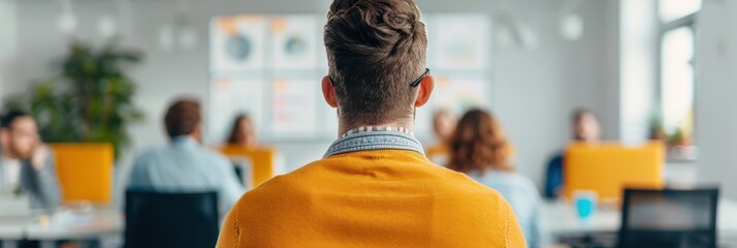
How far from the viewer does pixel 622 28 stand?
843 cm

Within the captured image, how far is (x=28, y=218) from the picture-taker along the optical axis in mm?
4406

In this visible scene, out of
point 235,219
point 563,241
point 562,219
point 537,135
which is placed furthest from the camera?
point 537,135

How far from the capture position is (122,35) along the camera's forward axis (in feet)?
31.8

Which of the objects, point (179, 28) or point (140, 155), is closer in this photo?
point (140, 155)

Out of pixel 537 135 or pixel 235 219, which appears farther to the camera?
pixel 537 135

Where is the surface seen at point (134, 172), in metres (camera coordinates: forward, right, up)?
(4.25, -1.11, -0.23)

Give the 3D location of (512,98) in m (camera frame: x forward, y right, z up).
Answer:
(9.45, 1.51, 0.27)

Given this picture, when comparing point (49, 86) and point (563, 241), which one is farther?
point (49, 86)

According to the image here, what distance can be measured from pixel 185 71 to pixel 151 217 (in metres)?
6.17

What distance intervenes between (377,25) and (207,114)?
8655 mm

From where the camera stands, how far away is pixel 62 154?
532 centimetres

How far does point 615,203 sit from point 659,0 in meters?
3.85

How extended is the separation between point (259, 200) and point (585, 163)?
3810 millimetres

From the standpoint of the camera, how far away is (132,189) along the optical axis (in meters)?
4.04

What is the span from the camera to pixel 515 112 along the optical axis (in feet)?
31.0

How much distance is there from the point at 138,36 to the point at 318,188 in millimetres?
9004

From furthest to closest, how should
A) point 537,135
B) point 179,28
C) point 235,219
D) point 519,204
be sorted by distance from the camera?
point 537,135
point 179,28
point 519,204
point 235,219

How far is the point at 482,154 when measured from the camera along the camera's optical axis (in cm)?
374

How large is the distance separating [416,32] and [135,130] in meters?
9.00

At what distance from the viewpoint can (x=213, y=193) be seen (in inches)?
143

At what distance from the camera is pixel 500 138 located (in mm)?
3783

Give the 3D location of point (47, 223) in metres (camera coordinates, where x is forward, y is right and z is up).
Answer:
(4.28, -1.53, -0.47)
